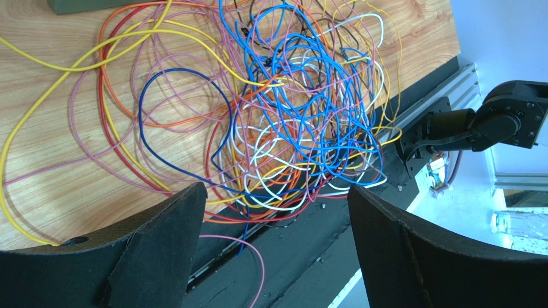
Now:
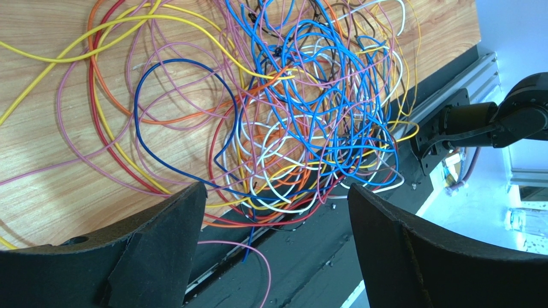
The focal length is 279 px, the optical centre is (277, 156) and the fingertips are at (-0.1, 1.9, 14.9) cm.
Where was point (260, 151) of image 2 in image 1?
[253, 152]
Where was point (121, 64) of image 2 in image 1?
[127, 73]
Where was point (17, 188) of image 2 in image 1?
[33, 183]
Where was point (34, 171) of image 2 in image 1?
[49, 168]
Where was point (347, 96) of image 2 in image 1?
[333, 102]
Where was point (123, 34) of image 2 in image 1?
[129, 46]
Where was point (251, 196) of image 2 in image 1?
[245, 194]
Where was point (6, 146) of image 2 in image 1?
[25, 145]
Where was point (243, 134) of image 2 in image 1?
[237, 137]
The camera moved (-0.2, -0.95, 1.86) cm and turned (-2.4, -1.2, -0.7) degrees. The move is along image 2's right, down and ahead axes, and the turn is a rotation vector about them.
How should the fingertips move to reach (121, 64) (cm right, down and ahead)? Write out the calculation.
Match in image 1: (127, 73)
Lens distortion: small
Corrected for the turn = (127, 73) rotated by (2.4, 1.2, 0.7) degrees = (134, 59)
Shift in x = 134 − 121 = 13 px
Pixels from centre = 134 − 277 = -143 px
Depth = (focal length × move right − pixels from centre × move ahead) ÷ shift = (279 × (-0.2) − (-143) × 1.86) ÷ 13 = (-55.8 − (-265.98)) ÷ 13 = 210.18 ÷ 13 = 16.2 cm
Right of the camera ≈ -9.2 cm
Down from the camera ≈ -5.4 cm
From the fingertips = (right, down, depth) − fingertips = (-9.2, -5.4, 16.2) − (-0.1, 1.9, 14.9) = (-9.1, -7.3, 1.3) cm
Would the fingertips close on that exact spot? no
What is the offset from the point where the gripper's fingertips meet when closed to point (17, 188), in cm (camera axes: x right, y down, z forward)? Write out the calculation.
Match in image 1: (33, 183)
Lens distortion: small
Corrected for the turn = (33, 183) rotated by (2.4, 1.2, 0.7) degrees = (44, 168)
Shift in x = 44 − 17 = 27 px
Pixels from centre = 44 − 277 = -233 px
Depth = (focal length × move right − pixels from centre × move ahead) ÷ shift = (279 × (-0.2) − (-233) × 1.86) ÷ 27 = (-55.8 − (-433.38)) ÷ 27 = 377.58 ÷ 27 = 14.0 cm
Right of the camera ≈ -13.3 cm
Down from the camera ≈ 1.6 cm
From the fingertips = (right, down, depth) − fingertips = (-13.3, 1.6, 14.0) − (-0.1, 1.9, 14.9) = (-13.2, -0.3, -0.9) cm
Would the fingertips close on that exact spot? no
